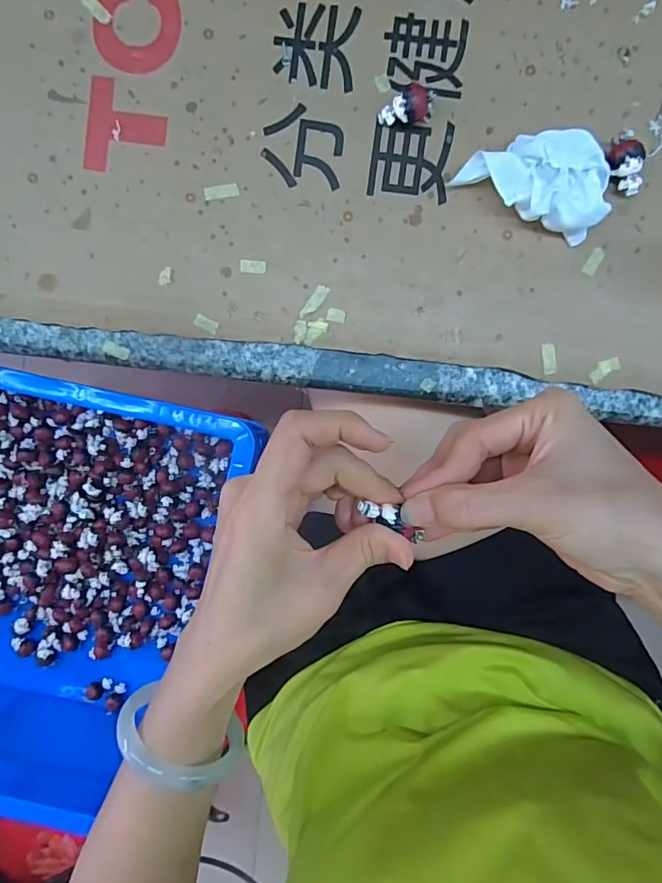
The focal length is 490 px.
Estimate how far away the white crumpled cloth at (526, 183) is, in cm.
28.6
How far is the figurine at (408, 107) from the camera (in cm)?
29.2
